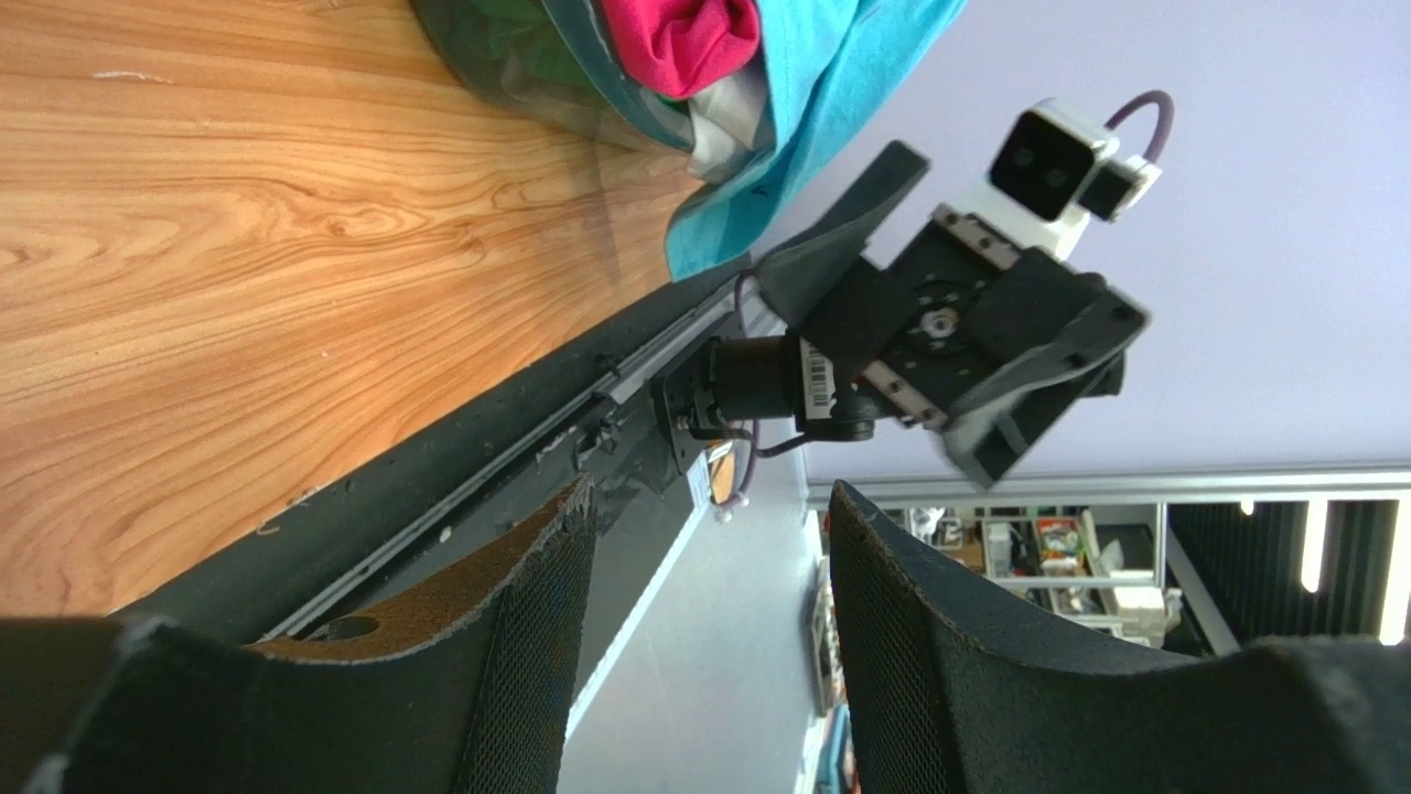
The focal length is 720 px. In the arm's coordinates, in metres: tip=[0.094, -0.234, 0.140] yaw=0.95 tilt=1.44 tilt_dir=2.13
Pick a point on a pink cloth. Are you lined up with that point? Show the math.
Pink cloth: pixel (684, 40)
Where the gripper would land if lowered straight down: (237, 515)
Error right in the image ≈ 0.043 m
Error up in the image ≈ 0.165 m
Image right, in the arm's axes = (cos(yaw), sin(yaw)) = (cos(0.95), sin(0.95)) = (0.582, 0.813)
Image up, in the arm's axes = (-sin(yaw), cos(yaw)) = (-0.813, 0.582)
Move = error right * image right + error up * image up = 0.043 * (0.582, 0.813) + 0.165 * (-0.813, 0.582) = (-0.109, 0.131) m
New position = tip + move = (0.094, -0.234) + (-0.109, 0.131) = (-0.015, -0.103) m
Length of the move = sqrt((-0.109)^2 + 0.131^2) = 0.170 m
Lined up (within 0.02 m)? 0.170 >= 0.02, so no
